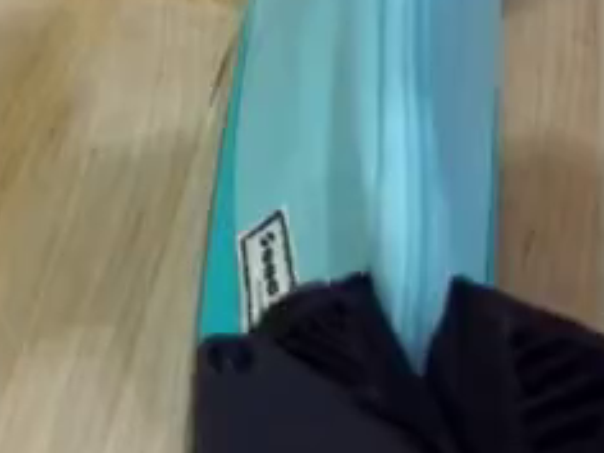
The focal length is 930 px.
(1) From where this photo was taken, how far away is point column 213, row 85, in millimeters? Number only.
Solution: 336
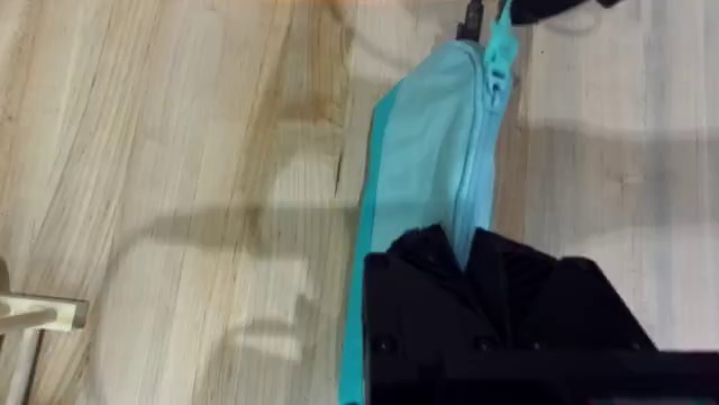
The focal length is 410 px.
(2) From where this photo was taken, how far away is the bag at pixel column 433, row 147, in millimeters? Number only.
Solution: 204
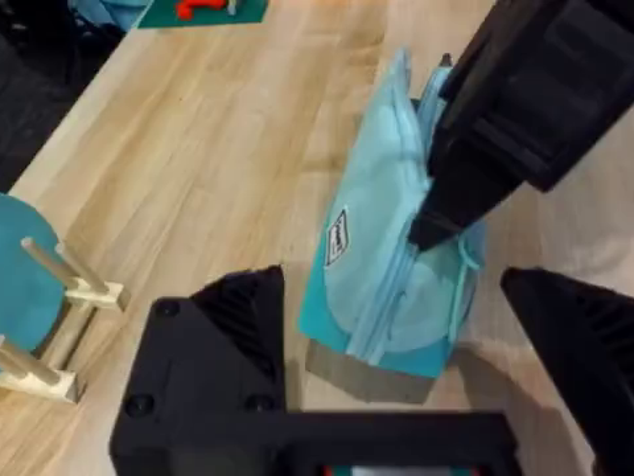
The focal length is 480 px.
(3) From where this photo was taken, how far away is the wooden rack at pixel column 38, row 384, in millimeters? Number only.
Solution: 291
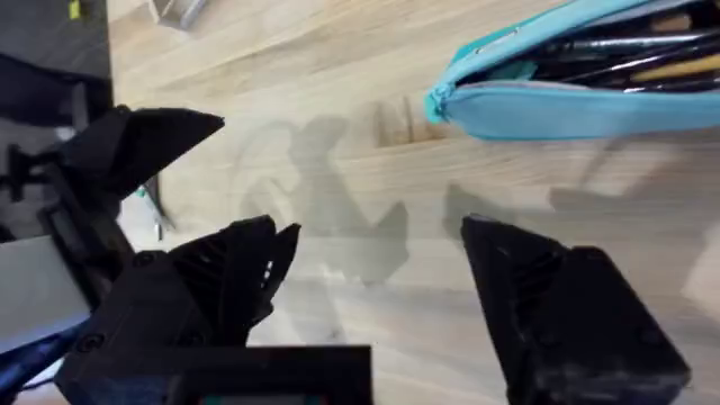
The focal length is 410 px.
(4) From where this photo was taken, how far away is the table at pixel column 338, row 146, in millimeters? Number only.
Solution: 443
